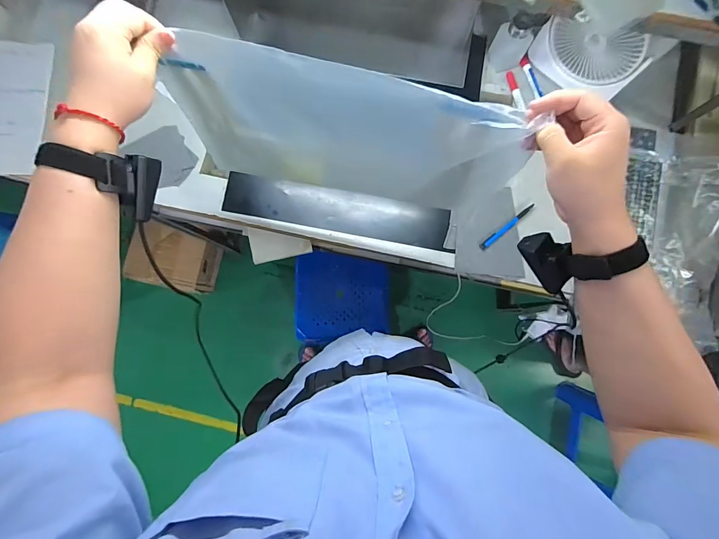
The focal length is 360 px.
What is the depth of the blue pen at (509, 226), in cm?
72.0
